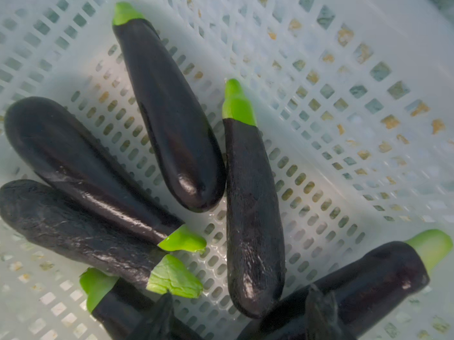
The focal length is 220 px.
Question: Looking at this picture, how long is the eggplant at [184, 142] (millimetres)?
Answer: I'd say 138 millimetres.

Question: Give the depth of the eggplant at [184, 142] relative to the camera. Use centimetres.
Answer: Around 13.9 centimetres.

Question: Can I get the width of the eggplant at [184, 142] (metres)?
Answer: Approximately 0.037 metres.

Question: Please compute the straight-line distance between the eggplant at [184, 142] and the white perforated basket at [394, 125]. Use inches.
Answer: About 4.6 inches, straight-line.

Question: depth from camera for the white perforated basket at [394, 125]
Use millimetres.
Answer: Somewhere near 110 millimetres.

